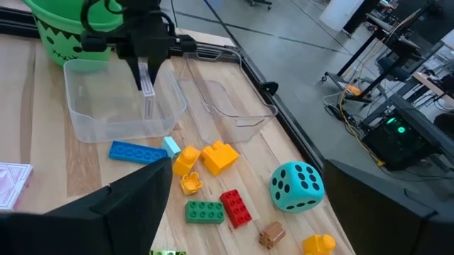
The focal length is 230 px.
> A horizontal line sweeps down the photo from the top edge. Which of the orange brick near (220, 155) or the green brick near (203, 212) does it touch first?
the orange brick
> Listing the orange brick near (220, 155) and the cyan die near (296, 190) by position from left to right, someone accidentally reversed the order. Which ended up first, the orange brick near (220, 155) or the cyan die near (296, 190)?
the cyan die
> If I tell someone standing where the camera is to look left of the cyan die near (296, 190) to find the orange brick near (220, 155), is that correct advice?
yes
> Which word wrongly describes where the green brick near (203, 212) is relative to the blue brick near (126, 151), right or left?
left
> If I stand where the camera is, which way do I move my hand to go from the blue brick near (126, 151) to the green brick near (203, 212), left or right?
right
